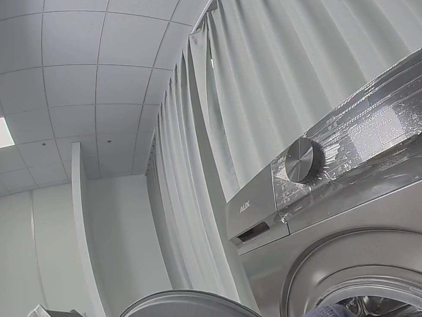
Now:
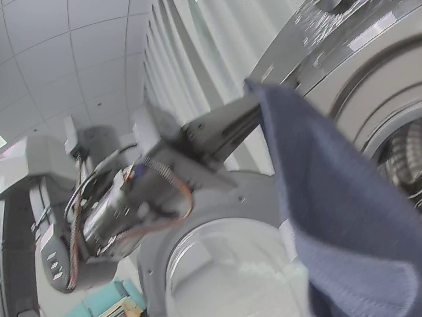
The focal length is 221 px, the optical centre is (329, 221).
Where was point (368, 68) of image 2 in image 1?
[326, 239]
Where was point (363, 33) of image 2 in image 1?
[324, 209]
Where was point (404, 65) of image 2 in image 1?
[358, 246]
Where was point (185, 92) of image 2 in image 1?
[187, 161]
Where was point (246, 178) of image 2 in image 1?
[211, 303]
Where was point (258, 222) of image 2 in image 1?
out of view
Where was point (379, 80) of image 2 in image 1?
[336, 251]
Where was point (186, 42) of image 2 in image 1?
[197, 113]
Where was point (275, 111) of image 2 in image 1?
moved
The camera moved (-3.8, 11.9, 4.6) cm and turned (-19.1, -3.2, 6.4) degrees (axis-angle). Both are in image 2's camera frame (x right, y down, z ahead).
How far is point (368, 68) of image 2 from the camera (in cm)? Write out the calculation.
Match in image 1: (326, 239)
Lens distortion: too large to triangulate
Estimated depth ≈ 24.3 cm
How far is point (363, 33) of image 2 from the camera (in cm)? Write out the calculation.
Match in image 1: (324, 209)
Lens distortion: too large to triangulate
Estimated depth ≈ 21.5 cm
